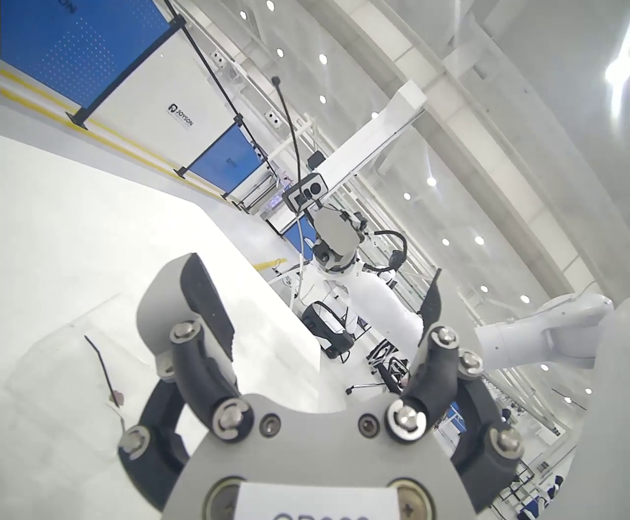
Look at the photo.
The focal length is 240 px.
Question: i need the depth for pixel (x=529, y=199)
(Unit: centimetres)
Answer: 362 centimetres.

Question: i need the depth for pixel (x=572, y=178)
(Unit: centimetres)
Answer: 294 centimetres.

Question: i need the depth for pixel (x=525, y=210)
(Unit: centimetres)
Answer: 364 centimetres.

